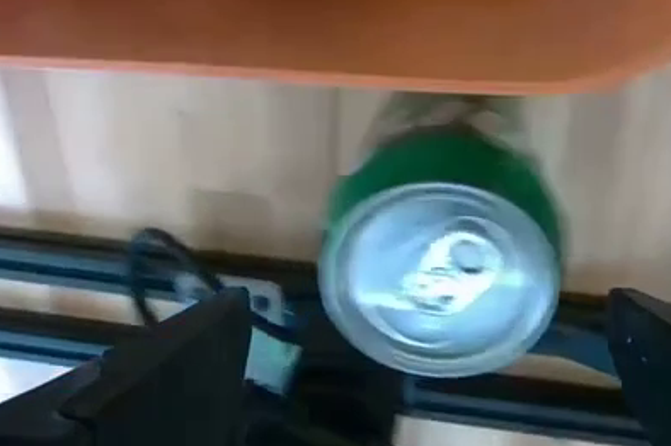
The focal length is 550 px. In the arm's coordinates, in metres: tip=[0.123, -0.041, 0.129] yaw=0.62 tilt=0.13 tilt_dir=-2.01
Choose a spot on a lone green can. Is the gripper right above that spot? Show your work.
Lone green can: at (440, 264)
Going straight down, the gripper lands at: (435, 261)
Offset right in the picture ≈ 0.001 m
Offset up in the picture ≈ -0.001 m
Picture right, in the arm's axes = (cos(yaw), sin(yaw)) = (cos(0.62), sin(0.62)) = (0.814, 0.581)
Picture up, in the arm's axes = (-sin(yaw), cos(yaw)) = (-0.581, 0.814)
Move = offset right * picture right + offset up * picture up = 0.001 * (0.814, 0.581) + (-0.001) * (-0.581, 0.814) = (0.001, 0.000) m
Goal = tip + move = (0.123, -0.041) + (0.001, 0.000) = (0.124, -0.041) m
Distance to move = sqrt(0.001^2 + 0.000^2) = 0.001 m
Lined up (within 0.02 m)? 0.001 < 0.02, so yes
